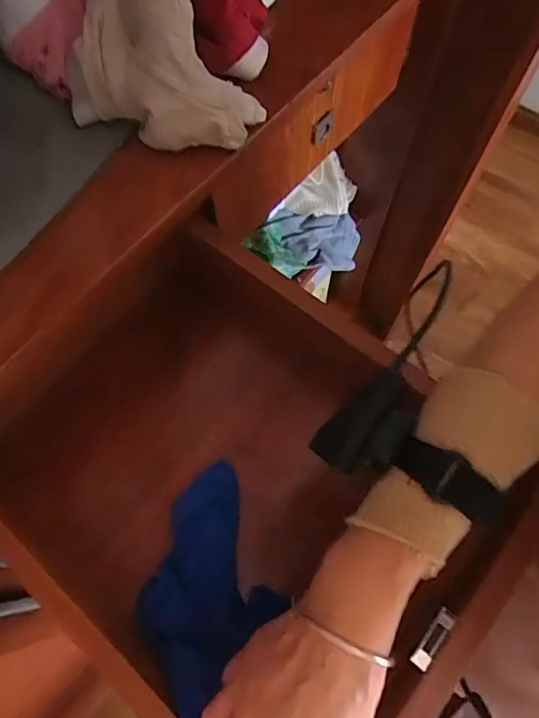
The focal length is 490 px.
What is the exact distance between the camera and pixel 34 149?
1.254 feet

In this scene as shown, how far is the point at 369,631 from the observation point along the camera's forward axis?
0.839ft

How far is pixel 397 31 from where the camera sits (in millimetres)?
471

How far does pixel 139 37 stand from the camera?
0.334 metres

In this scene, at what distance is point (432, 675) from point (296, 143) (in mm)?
455

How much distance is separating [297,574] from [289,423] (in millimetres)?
141

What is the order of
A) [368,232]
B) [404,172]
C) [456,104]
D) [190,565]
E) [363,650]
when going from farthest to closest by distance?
[368,232]
[404,172]
[456,104]
[190,565]
[363,650]

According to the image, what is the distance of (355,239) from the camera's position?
84.3 cm

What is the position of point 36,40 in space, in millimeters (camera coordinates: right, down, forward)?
(-181, -247, 367)

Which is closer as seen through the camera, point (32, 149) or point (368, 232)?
point (32, 149)

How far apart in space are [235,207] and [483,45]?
33.3cm

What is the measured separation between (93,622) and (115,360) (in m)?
0.245

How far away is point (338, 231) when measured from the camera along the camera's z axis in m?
0.833

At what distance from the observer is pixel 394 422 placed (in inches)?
11.73

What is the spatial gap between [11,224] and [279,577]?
0.364 meters

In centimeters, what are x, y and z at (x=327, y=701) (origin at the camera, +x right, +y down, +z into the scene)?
(2.9, 17.1, 24.8)

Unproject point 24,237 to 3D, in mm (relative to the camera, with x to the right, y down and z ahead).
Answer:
(-202, -100, 390)

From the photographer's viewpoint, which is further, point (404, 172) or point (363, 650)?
point (404, 172)

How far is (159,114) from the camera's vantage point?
0.355 m

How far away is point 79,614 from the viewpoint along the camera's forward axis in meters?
0.319

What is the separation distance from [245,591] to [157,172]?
1.165 ft

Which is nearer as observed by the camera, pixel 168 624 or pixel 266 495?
pixel 168 624

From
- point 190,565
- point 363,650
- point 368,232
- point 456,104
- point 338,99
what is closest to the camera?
point 363,650
